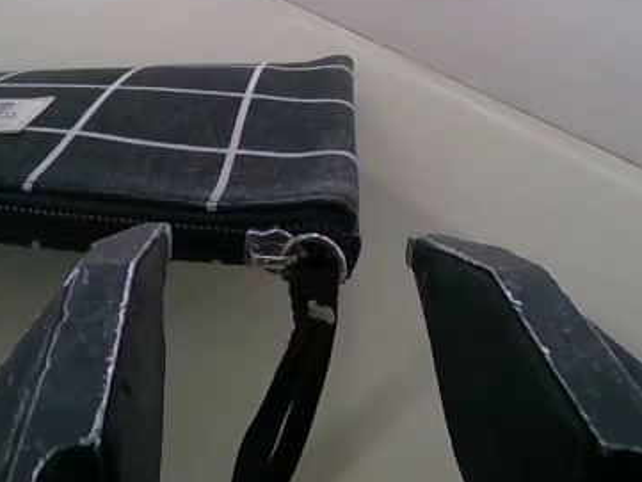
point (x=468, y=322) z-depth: 3.3 inches
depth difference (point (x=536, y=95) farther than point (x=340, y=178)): 3.5 inches
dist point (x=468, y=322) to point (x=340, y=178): 2.0 inches
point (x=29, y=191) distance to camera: 4.8 inches
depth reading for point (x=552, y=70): 8.8 inches
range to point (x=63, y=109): 6.0 inches
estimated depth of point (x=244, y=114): 6.1 inches
